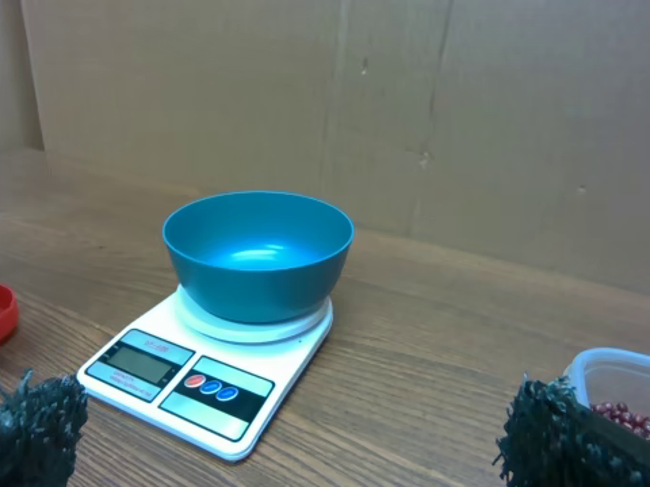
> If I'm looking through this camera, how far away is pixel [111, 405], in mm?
316
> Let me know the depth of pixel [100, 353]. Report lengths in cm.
34.4
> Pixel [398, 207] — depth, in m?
0.642
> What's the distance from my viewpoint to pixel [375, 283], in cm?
51.9
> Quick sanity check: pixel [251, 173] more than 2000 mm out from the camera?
No.
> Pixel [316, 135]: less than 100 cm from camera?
Yes.
